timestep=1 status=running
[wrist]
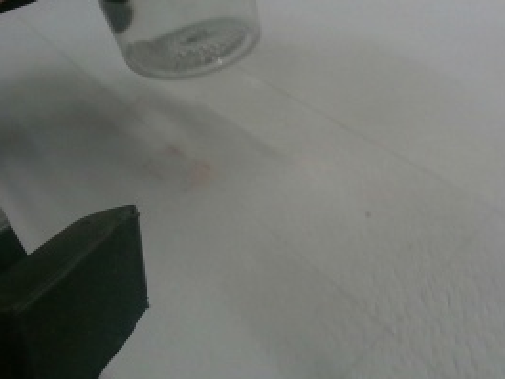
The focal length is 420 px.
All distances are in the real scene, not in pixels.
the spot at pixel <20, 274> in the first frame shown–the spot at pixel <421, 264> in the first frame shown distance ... 181 mm
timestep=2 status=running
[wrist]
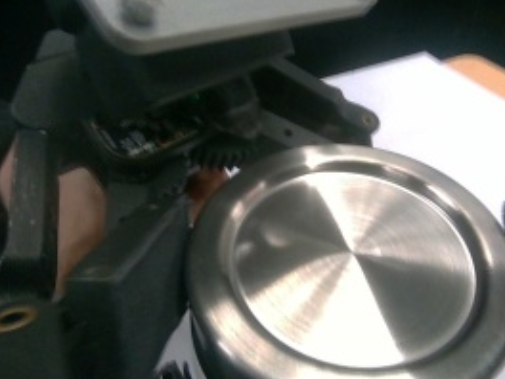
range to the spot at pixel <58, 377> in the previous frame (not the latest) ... 66 mm
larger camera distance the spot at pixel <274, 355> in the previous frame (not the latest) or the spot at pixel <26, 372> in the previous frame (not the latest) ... the spot at pixel <274, 355> in the previous frame (not the latest)
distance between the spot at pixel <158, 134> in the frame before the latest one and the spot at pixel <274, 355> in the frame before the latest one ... 190 mm
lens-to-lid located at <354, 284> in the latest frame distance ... 77 mm
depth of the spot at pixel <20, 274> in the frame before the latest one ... 68 mm
